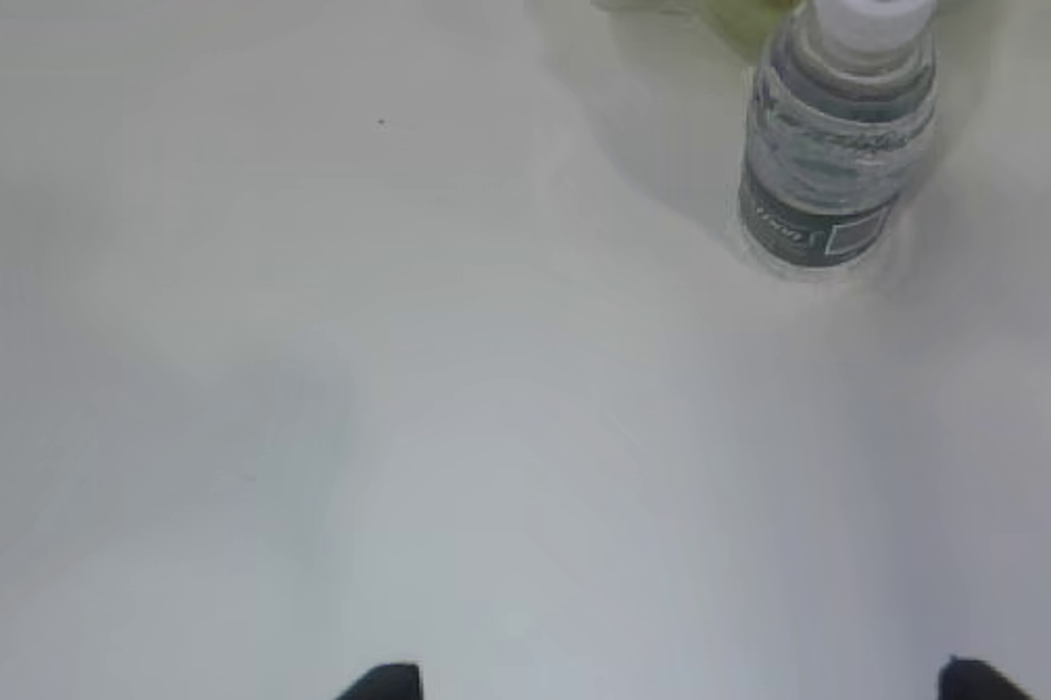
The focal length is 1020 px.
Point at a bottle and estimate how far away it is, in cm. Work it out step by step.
Location: (839, 130)
Edges: (746, 123), (931, 143)
Size in pixels = √((931 - 746)² + (143 - 123)²) = 186 px
Actual size ≈ 5.9 cm
Depth = focal length · actual size / size in pixels = 1020 · 5.9 / 186 = 32.4 cm
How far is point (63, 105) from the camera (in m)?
0.46
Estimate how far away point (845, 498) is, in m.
0.42
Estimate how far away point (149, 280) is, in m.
0.44
